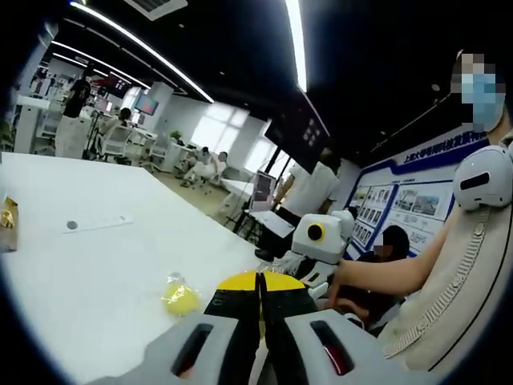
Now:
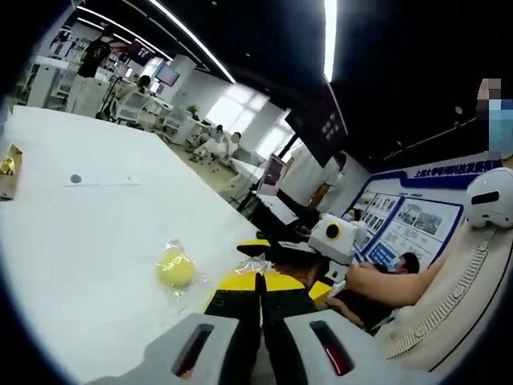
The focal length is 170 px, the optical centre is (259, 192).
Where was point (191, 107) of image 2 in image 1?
[174, 133]
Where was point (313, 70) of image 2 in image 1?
[286, 79]
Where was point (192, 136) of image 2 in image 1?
[180, 162]
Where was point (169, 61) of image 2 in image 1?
[146, 89]
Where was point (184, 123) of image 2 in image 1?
[170, 150]
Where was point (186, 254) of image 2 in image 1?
[188, 284]
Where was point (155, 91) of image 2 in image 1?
[136, 122]
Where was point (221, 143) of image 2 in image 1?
[209, 164]
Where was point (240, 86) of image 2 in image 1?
[219, 104]
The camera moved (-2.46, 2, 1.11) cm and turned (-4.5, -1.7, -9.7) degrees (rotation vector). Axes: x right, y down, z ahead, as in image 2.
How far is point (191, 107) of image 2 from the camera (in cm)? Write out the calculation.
In image 1: (174, 133)
Lens distortion: too large to triangulate
Depth by eye ≈ 396.7 cm
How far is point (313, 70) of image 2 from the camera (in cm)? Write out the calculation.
In image 1: (286, 79)
Lens distortion: too large to triangulate
Depth by eye ≈ 260.5 cm
